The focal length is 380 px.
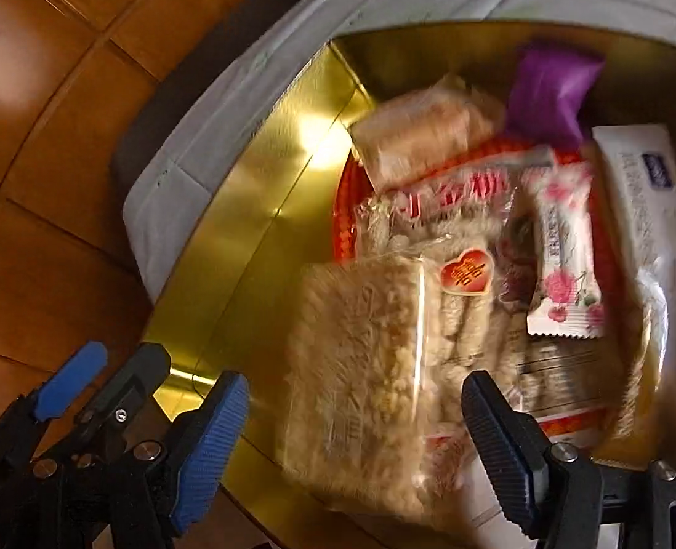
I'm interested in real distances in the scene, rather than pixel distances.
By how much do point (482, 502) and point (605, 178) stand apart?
148 millimetres

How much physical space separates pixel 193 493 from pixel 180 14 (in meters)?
0.852

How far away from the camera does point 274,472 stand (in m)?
0.182

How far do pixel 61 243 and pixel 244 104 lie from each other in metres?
0.621

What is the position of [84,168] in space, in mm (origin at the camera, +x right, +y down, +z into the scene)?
(-531, -218, 641)

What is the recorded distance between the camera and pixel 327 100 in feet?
0.850

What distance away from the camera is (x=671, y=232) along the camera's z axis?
108 mm

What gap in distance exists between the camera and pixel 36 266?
0.657 metres

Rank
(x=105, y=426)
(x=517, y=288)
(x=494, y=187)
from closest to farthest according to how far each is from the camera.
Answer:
(x=105, y=426) < (x=517, y=288) < (x=494, y=187)

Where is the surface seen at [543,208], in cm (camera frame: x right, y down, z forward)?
(8.9, -2.8, 14.5)

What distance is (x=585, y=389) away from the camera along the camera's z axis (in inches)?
4.44

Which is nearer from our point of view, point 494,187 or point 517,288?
point 517,288

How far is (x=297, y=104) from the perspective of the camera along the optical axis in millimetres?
242

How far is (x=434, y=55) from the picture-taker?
213mm

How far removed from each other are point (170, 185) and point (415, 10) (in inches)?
12.15

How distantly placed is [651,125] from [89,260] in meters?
0.959

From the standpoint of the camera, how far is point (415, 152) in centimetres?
19.0

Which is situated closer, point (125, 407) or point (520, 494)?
point (520, 494)

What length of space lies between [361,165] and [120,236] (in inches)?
29.85

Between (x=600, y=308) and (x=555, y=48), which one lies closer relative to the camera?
(x=600, y=308)

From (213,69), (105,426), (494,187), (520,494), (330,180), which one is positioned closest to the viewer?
(520,494)

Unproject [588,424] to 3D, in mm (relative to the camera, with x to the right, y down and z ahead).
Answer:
(89, 54, 106)

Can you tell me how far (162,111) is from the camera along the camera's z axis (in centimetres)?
53.4
